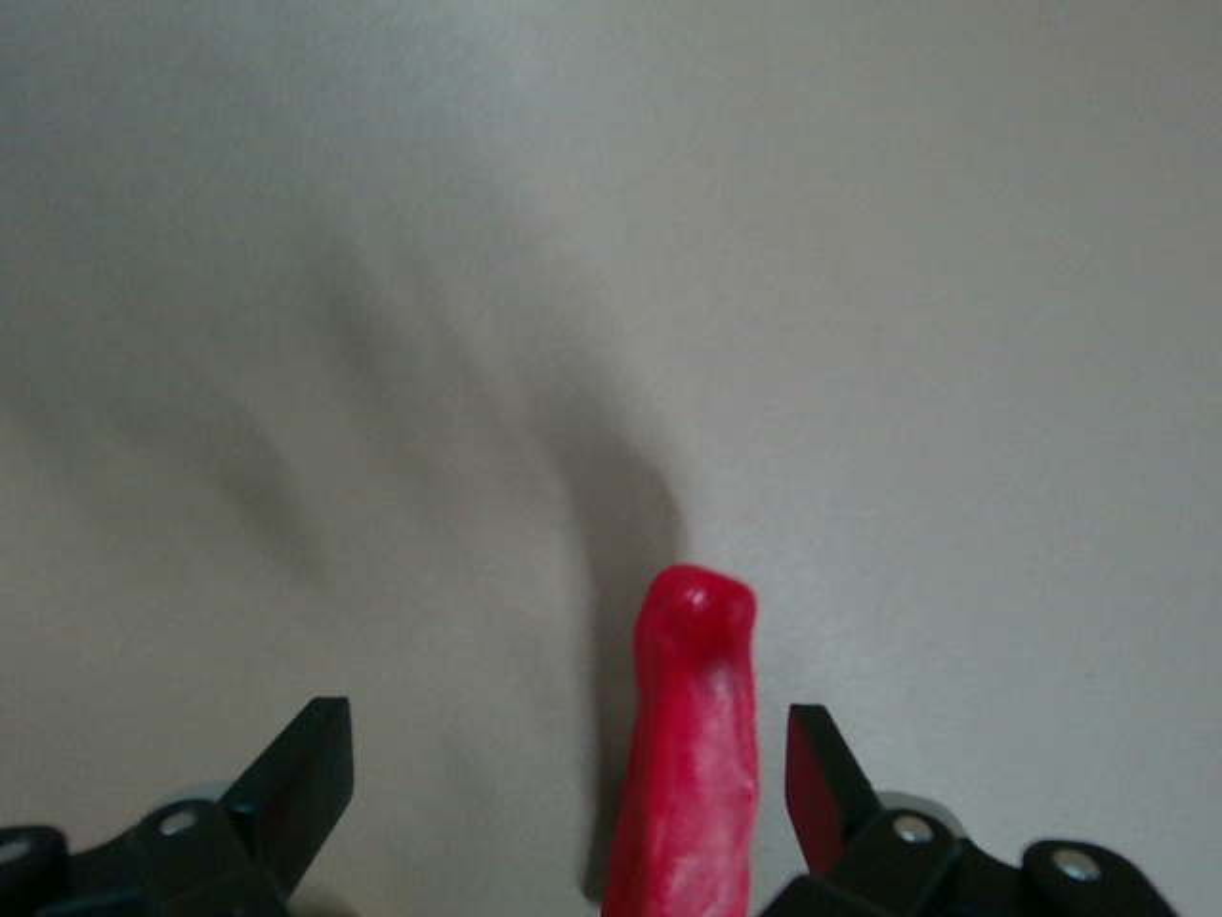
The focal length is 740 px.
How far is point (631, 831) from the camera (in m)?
0.191
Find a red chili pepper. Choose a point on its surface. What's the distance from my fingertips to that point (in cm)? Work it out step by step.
Where the fingertips would meet: pixel (570, 746), depth: about 16.4 cm
Red chili pepper: pixel (680, 849), depth: about 18.2 cm
Forward = object depth - fingertip depth = 18.2 - 16.4 = 1.8 cm
Right of the fingertips: about 2.6 cm
Down from the fingertips: about 3.2 cm
Distance = sqrt(forward^2 + right^2 + down^2) = sqrt(1.8^2 + 2.6^2 + 3.2^2) = 4.5 cm
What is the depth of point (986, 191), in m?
0.203
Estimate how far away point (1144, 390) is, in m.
0.218
